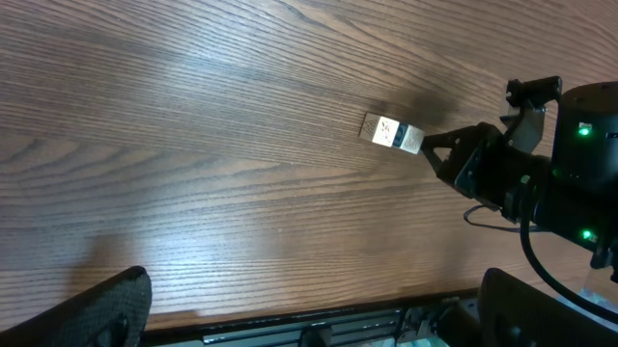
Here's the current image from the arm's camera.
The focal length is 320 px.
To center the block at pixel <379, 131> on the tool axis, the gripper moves 78 mm to the right and 40 mm down.
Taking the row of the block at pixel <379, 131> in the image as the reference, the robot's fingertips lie below it.
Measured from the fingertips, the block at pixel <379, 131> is 281 mm away.
